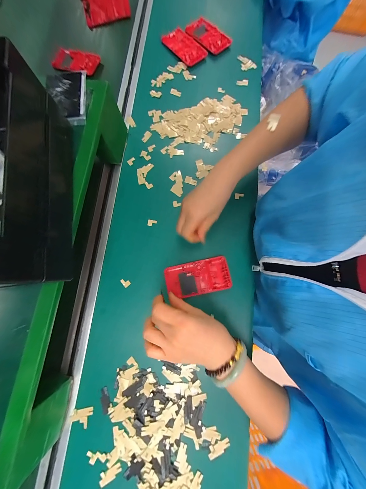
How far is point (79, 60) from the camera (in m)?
0.451
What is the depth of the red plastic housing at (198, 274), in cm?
34.1
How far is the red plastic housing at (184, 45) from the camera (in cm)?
45.8
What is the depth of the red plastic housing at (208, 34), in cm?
45.8
